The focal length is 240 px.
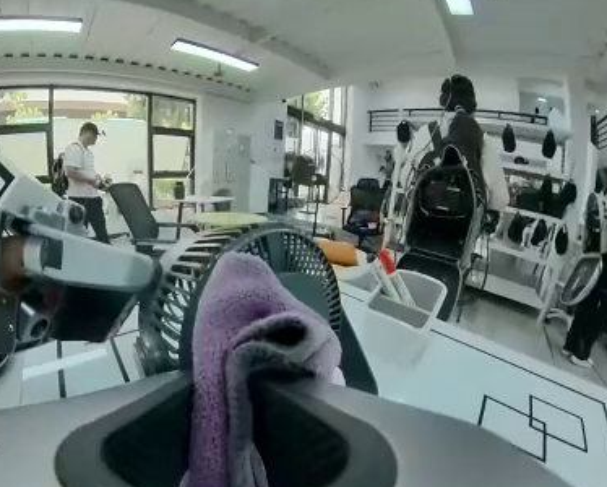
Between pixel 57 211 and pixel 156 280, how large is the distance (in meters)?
0.131

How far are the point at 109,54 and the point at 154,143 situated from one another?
5.528 feet

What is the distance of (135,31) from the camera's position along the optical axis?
1.941 meters

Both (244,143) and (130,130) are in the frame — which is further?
(244,143)

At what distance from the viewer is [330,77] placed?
3.619 metres

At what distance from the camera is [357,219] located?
3.564 metres

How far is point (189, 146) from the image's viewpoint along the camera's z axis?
414.8cm

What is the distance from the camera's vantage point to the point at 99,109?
272.2cm

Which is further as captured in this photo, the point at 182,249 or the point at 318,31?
the point at 318,31

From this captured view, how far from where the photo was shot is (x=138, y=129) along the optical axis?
10.906ft

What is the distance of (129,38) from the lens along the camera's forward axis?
2.022 metres

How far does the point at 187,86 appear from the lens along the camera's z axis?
349.8 centimetres

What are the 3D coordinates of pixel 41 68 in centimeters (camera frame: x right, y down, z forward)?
(-335.3, -256.3, 167.7)

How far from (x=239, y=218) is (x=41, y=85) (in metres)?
3.894

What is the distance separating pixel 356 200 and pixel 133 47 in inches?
152.08

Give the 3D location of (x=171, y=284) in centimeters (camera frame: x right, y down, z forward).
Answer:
(-7.5, 2.4, 12.5)

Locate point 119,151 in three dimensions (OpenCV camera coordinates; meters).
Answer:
(-2.963, -1.606, 3.159)

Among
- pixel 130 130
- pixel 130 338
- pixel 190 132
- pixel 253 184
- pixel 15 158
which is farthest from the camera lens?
pixel 253 184

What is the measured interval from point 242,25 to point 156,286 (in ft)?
10.991

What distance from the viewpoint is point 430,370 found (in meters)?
0.325

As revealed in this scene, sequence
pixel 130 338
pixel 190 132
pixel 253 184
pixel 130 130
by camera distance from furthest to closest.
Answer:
pixel 253 184 > pixel 190 132 > pixel 130 130 > pixel 130 338

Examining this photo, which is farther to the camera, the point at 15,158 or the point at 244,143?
the point at 244,143

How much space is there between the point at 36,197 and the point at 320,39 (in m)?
3.648
